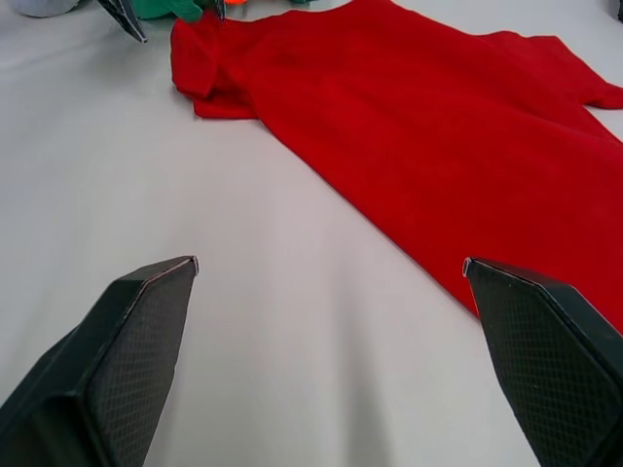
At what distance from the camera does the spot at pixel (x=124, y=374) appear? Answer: 62 mm.
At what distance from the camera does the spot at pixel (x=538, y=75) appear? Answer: 304 mm.
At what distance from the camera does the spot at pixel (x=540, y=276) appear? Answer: 76 mm.
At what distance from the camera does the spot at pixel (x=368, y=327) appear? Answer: 161 mm.
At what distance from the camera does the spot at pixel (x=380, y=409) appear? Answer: 139 mm.
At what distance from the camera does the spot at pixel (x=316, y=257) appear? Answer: 186 mm.
